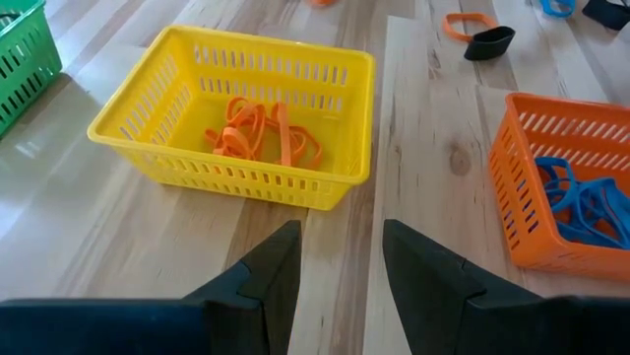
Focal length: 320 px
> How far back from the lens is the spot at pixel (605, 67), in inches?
13.3 inches
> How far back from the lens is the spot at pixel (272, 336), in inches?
2.5 inches
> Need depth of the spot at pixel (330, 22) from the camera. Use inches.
13.7 inches
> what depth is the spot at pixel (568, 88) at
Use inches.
12.3 inches
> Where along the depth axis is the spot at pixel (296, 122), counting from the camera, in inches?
10.1 inches
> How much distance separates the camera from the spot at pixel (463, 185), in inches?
9.3 inches
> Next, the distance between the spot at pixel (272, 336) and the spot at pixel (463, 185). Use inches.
8.3 inches
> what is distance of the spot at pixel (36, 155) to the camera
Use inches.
8.9 inches
